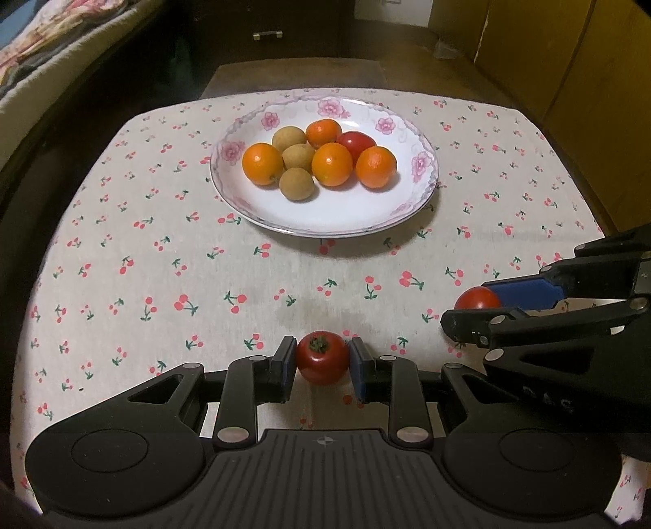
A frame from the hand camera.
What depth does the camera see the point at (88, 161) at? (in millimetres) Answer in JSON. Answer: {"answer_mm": 333}
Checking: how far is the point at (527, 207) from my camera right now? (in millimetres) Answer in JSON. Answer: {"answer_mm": 257}
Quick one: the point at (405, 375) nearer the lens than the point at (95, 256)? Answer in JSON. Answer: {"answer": true}
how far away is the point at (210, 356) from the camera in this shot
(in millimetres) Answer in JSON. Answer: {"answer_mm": 184}
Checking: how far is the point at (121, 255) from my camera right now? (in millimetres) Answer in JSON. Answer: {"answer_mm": 216}
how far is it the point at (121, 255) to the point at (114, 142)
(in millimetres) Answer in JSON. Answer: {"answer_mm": 206}
